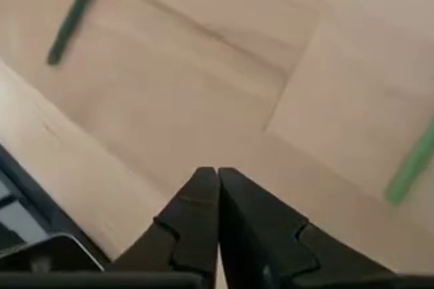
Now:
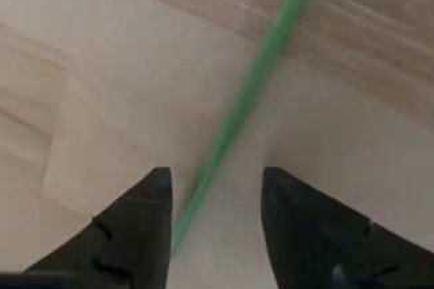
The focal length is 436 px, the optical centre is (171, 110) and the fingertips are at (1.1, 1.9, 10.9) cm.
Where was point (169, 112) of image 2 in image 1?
[419, 49]
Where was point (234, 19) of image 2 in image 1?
out of view
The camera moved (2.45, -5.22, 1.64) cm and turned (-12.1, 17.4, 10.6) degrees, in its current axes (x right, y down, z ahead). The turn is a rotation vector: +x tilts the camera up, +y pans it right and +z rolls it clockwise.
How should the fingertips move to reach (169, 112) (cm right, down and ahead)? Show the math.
In image 1: (419, 49)
Lens distortion: small
Corrected for the turn = (419, 49) rotated by (12.1, -17.4, -10.6) degrees = (253, -68)
Parallax in y = -68 - 112 = -180 px
Pixels from centre = -68 - 110 = -178 px
Depth = (focal length · move down - pixels from centre · move ahead) / parallax = (436 · (-5.22) - (-178) · 1.64) / (-180) = (-2275.92 - (-291.92)) / (-180) = -1984 / (-180) = 11.0 cm
Right of the camera = (x - centre x) · depth / focal length = (169 - 171) · 11.0 / 436 = -0.1 cm
Down from the camera = (y - centre y) · depth / focal length = (112 - 110) · 11.0 / 436 = 0.1 cm
From the fingertips = (right, down, depth) - fingertips = (-0.1, 0.1, 11.0) - (1.1, 1.9, 10.9) = (-1.2, -1.8, 0.1) cm
Would closing now pinch that exact spot? maybe
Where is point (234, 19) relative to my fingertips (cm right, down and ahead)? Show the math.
In image 1: out of view, so can't triangulate
Estimated depth ≈ 9.6 cm
Right of the camera = (x - centre x) · depth / focal length = (234 - 171) · 9.6 / 436 = 1.4 cm
Down from the camera = (y - centre y) · depth / focal length = (19 - 110) · 9.6 / 436 = -2.0 cm
From the fingertips = (right, down, depth) - fingertips = (1.4, -2.0, 9.6) - (1.1, 1.9, 10.9) = (0.3, -3.9, -1.3) cm
Would closing now pinch that exact spot? no
